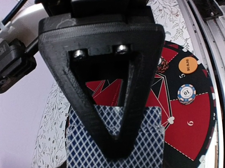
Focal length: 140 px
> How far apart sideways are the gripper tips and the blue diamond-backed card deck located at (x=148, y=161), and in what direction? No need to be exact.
About 0.02 metres to the right.
